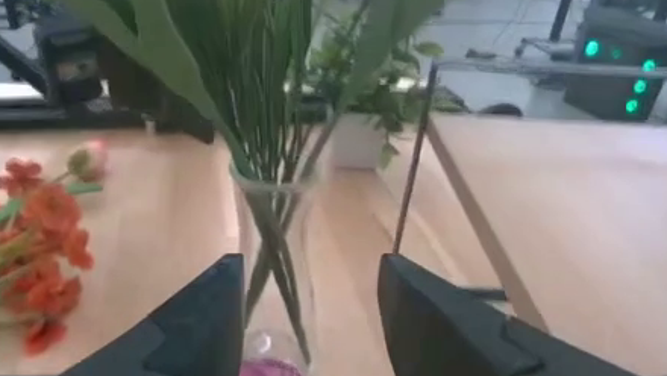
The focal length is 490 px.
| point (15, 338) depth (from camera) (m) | 0.300 |
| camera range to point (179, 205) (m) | 0.461 |
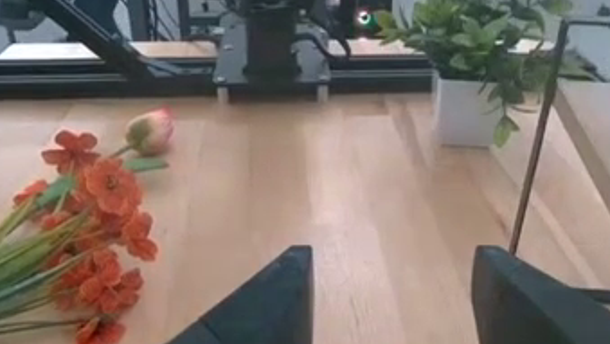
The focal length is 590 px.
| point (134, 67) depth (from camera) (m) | 0.627 |
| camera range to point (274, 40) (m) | 0.627 |
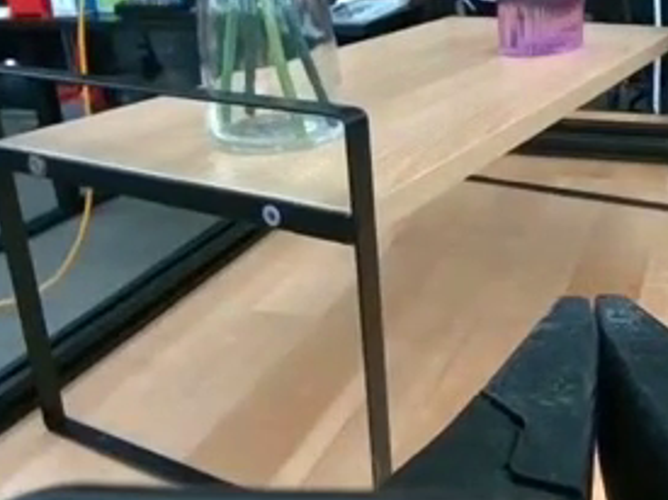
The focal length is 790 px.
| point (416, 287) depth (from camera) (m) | 0.525 |
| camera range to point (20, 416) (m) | 0.442 |
